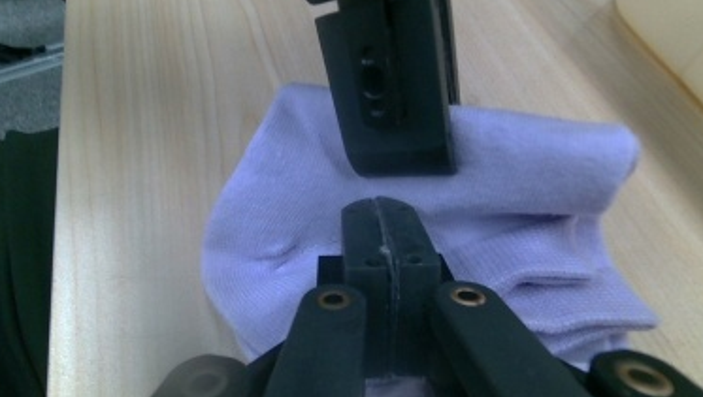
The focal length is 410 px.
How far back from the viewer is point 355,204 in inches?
3.63

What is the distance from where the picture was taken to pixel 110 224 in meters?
0.13

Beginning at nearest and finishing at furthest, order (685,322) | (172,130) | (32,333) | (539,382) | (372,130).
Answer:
(539,382), (372,130), (685,322), (172,130), (32,333)

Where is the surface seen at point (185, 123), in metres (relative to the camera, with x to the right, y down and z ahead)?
(-0.062, -0.028, 0.152)

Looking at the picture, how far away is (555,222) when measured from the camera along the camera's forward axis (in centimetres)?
9.7

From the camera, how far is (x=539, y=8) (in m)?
0.17

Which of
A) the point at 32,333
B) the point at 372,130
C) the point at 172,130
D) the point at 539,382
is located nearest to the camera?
the point at 539,382

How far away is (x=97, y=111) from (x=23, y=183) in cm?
11.7

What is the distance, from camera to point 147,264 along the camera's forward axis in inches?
4.92

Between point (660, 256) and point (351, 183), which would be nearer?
point (351, 183)

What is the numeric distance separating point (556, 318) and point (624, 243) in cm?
5.2

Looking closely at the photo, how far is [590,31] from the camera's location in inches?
6.49

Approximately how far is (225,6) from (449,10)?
4.99 inches

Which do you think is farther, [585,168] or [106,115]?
[106,115]

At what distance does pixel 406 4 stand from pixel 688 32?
4.75 inches

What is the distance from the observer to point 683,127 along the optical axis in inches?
5.53

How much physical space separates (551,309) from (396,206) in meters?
0.04

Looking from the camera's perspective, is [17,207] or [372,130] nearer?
[372,130]

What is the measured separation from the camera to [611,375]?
52 mm

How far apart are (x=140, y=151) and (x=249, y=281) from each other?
0.08 metres

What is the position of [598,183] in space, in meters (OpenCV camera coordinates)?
(0.053, -0.003, 0.089)

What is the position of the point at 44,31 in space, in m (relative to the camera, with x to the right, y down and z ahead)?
(-0.847, -0.462, 1.106)

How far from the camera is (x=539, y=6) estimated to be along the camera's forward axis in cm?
17.4
